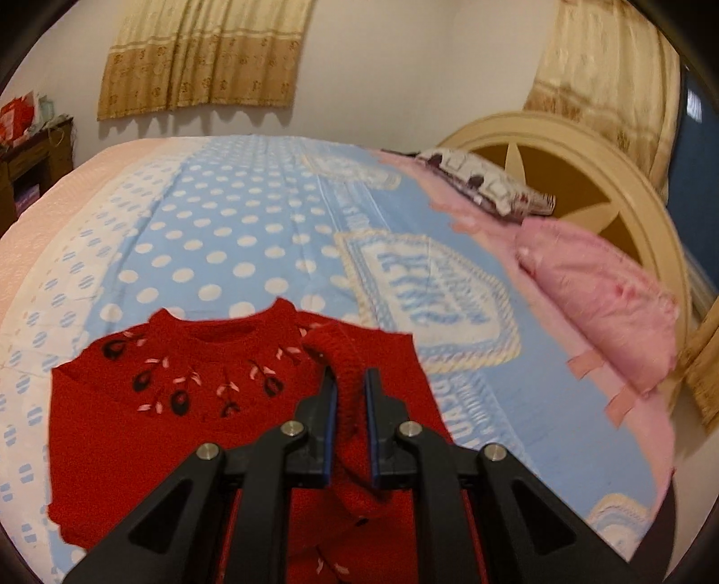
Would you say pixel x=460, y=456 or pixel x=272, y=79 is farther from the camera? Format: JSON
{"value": "pixel x=272, y=79"}

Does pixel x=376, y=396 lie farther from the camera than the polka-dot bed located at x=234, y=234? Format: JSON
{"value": false}

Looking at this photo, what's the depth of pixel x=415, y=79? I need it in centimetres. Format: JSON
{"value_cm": 160.0}

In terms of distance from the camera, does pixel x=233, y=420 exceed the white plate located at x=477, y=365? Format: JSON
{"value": null}

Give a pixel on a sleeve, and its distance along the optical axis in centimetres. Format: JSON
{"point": [348, 395], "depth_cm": 10.3}

